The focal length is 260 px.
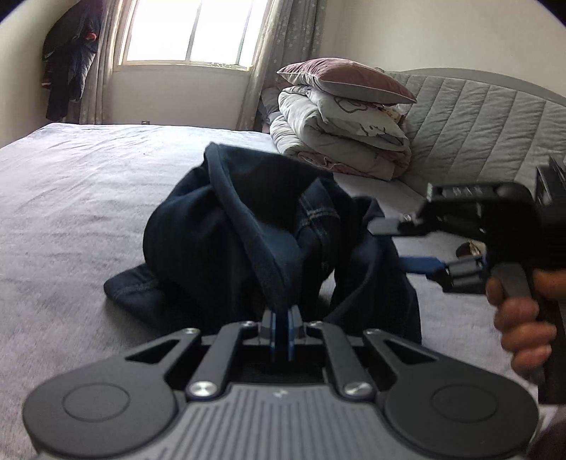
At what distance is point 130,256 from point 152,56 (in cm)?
250.7

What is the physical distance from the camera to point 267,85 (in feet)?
6.601

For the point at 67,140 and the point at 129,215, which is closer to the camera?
the point at 129,215

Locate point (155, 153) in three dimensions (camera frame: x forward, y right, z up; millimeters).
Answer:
(751, -408, 312)

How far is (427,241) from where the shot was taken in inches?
21.75

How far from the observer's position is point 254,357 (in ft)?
0.298

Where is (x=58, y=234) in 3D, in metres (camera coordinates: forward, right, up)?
(0.299, -0.343, 0.022)

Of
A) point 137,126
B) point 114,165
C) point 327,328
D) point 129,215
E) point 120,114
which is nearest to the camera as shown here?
point 327,328

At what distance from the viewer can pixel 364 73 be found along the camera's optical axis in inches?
28.83

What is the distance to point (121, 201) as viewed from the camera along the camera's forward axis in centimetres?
43.0

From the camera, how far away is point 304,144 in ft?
3.020

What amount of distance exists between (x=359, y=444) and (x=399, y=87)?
105.2 cm

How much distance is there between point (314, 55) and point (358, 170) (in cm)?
182.8

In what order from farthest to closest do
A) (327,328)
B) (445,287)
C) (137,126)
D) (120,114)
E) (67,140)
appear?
1. (120,114)
2. (137,126)
3. (67,140)
4. (445,287)
5. (327,328)

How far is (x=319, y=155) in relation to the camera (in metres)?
0.927

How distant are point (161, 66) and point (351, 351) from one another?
8.608 feet

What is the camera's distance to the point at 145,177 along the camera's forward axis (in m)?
0.553

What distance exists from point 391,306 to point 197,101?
97.36 inches

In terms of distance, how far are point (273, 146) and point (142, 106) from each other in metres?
1.697

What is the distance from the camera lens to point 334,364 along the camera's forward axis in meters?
0.070

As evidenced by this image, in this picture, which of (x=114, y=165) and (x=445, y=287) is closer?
(x=445, y=287)

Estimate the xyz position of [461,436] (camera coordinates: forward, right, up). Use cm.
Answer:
(3.5, 3.9, -4.0)

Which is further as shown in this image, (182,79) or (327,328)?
(182,79)
